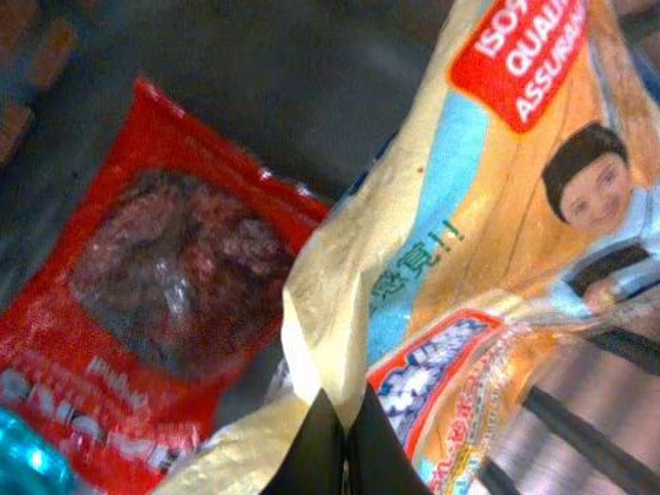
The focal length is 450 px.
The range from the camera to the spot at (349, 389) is 3in.
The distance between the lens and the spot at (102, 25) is 8in.
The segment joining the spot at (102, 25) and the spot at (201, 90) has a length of 2in.
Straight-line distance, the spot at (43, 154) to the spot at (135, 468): 6in.
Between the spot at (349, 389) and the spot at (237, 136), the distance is 6in.
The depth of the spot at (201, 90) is 8in.
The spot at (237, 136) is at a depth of 8in.
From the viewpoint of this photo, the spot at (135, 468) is 8in away.
